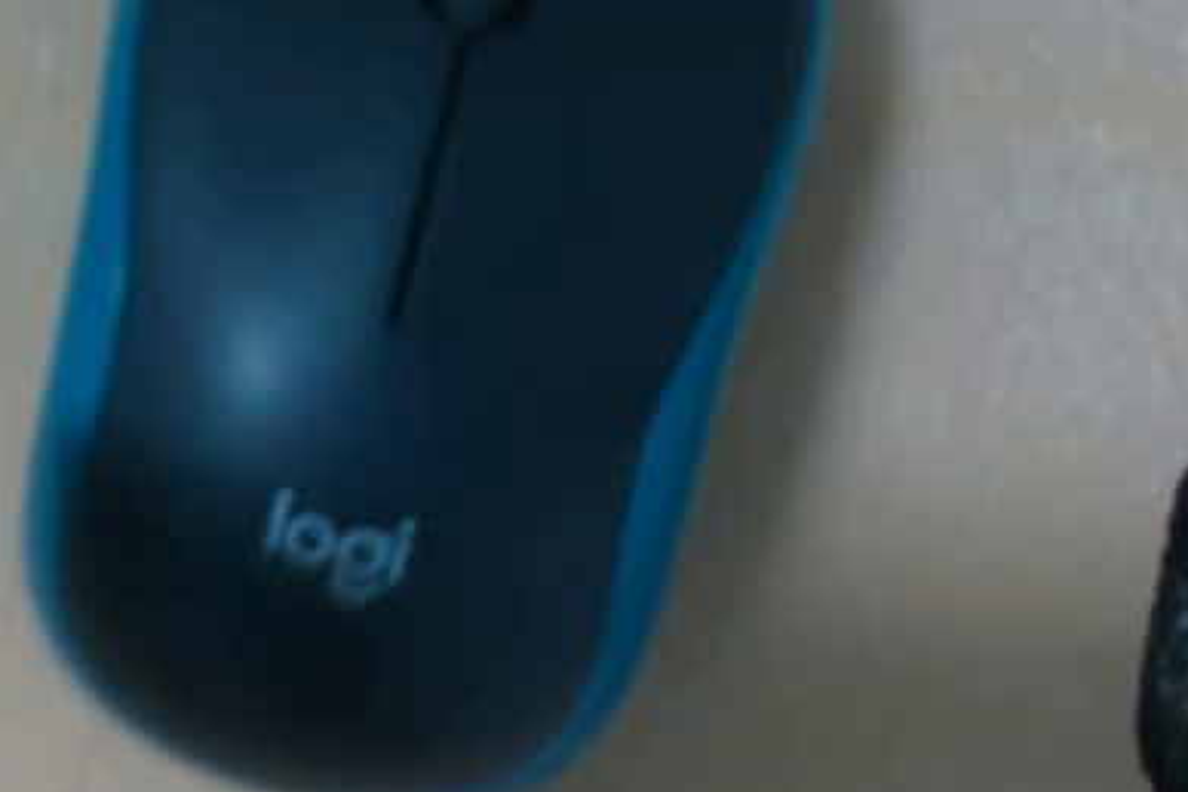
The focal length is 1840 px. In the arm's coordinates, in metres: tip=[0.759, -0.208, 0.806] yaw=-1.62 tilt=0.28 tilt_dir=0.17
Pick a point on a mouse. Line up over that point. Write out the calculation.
Mouse: at (428, 253)
Spot straight below the gripper: (438, 499)
Error right in the picture: about 0.000 m
Error up in the picture: about 0.020 m
Picture right, in the arm's axes = (cos(yaw), sin(yaw)) = (cos(-1.62), sin(-1.62)) = (-0.049, -0.999)
Picture up, in the arm's axes = (-sin(yaw), cos(yaw)) = (0.999, -0.049)
Move = error right * picture right + error up * picture up = 0.000 * (-0.049, -0.999) + 0.020 * (0.999, -0.049) = (0.020, -0.001) m
Goal = tip + move = (0.759, -0.208) + (0.020, -0.001) = (0.779, -0.209) m
Length of the move = sqrt(0.020^2 + (-0.001)^2) = 0.02002 m
Lined up already (within 0.02 m)? 0.02002 >= 0.02, so no
